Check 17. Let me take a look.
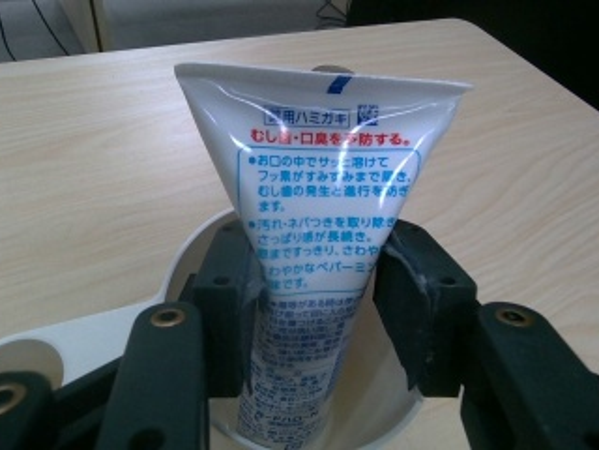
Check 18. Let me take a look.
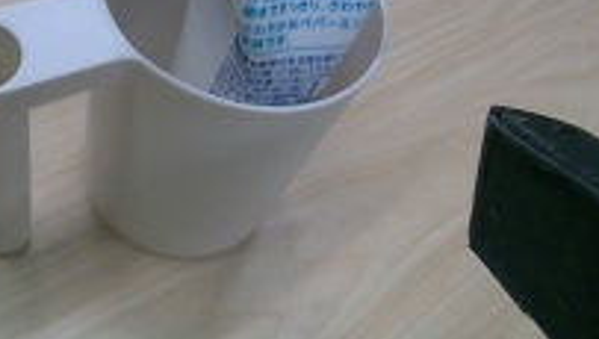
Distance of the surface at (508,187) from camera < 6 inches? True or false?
true

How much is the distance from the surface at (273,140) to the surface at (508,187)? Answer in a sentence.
The estimated distance from the surface at (508,187) to the surface at (273,140) is 2.8 inches.

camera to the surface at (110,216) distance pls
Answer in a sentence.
In this image, the depth of the surface at (110,216) is roughly 8.1 inches.

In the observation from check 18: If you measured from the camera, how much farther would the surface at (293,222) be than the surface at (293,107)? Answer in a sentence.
Depth-wise, the surface at (293,222) exceeds the surface at (293,107) by 4.0 inches.

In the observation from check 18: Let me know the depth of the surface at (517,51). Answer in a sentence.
The camera is separated from the surface at (517,51) by 13.1 inches.

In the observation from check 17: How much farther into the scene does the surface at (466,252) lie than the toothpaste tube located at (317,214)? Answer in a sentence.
Relative to the camera, the surface at (466,252) is deeper than the toothpaste tube located at (317,214) by 7.1 inches.

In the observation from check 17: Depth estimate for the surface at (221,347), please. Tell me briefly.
The surface at (221,347) is at a depth of 2.9 inches.

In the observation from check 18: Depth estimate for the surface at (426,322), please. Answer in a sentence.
From the lens, the surface at (426,322) is about 9.5 inches away.

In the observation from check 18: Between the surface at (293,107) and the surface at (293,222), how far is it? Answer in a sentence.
A straight line from the surface at (293,222) to the surface at (293,107) would be 4.2 inches long.

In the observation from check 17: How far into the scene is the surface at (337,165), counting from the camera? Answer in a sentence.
The surface at (337,165) lies at roughly 3.3 inches from the camera.

